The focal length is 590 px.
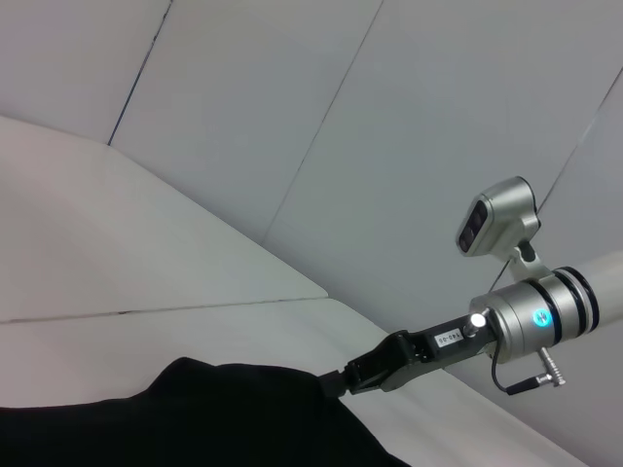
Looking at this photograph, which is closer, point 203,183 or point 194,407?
point 194,407

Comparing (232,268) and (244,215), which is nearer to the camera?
(232,268)

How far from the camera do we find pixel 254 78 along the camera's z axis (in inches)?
39.69

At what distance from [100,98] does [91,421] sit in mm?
806

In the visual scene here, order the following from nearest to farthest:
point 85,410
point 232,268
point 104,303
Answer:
point 85,410 → point 104,303 → point 232,268

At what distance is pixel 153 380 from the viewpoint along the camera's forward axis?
456mm

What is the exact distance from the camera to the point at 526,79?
84.5 cm

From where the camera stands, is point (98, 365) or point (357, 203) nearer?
point (98, 365)

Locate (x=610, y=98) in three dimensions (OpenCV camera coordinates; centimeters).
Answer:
(41.2, -18.6, 80.6)

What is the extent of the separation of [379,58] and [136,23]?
0.426 m

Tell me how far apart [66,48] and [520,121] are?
0.714m

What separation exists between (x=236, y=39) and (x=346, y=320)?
1.703 feet

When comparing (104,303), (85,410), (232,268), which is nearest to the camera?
(85,410)

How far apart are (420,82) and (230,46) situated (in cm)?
33.9

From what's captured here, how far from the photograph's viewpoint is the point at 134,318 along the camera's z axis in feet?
1.762

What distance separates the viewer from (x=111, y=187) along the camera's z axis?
88.4 cm

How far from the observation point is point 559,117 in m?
0.829

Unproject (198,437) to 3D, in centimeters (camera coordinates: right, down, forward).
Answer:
(-7.2, 13.6, 40.4)

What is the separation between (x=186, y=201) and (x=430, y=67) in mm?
459

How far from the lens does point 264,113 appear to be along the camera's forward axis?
100.4cm

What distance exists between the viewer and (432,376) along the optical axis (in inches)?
31.86

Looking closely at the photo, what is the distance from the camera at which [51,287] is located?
513 mm

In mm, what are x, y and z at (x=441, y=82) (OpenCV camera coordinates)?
(204, -231, 891)
